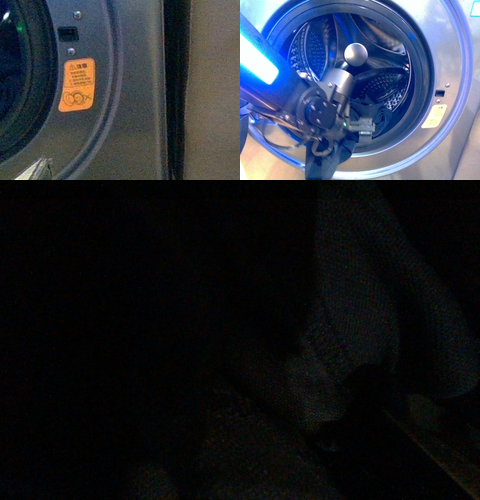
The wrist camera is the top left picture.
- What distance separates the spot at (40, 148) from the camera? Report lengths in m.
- 0.414 m
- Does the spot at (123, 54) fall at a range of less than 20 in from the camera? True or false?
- true
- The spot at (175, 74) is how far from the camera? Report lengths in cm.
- 38.5 cm
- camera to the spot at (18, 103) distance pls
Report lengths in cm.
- 39.3 cm
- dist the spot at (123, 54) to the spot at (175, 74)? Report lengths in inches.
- 3.1 in
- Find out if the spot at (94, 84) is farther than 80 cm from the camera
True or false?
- false
